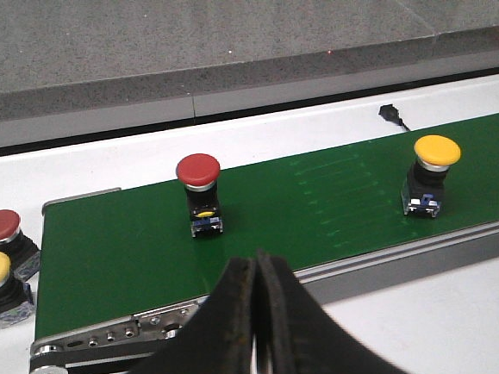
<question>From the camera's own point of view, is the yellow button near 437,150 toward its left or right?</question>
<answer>right</answer>
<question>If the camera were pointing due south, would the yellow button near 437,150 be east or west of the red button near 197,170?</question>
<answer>west</answer>
